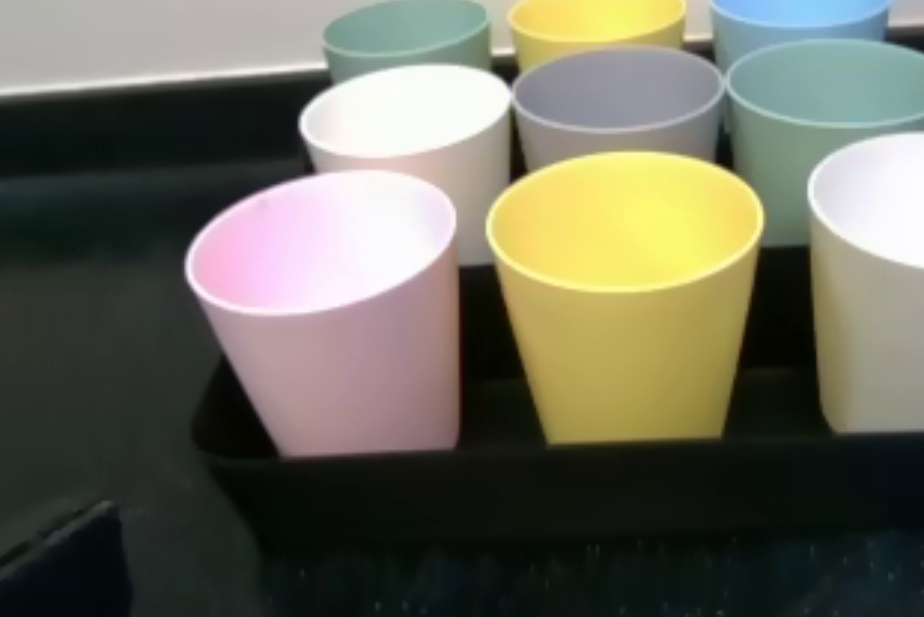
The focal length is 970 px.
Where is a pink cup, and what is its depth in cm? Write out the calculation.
Pixel: (320, 266)
Opposite edges: (317, 178), (329, 452)
Span in pixels = √((329 − 317)² + (452 − 178)²) = 274 px
Real span ≈ 8.2 cm
Depth = focal length × real span / span in pixels = 970 × 8.2 / 274 = 29.0 cm
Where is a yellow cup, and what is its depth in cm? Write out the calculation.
Pixel: (624, 228)
Opposite edges: (622, 152), (635, 438)
Span in pixels = √((635 − 622)² + (438 − 152)²) = 286 px
Real span ≈ 8.6 cm
Depth = focal length × real span / span in pixels = 970 × 8.6 / 286 = 29.2 cm
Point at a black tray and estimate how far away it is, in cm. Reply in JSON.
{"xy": [803, 478], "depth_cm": 26.9}
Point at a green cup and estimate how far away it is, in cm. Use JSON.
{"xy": [824, 93], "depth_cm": 35.8}
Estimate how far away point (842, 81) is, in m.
0.355
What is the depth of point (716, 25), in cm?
39.7
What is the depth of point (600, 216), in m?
0.302
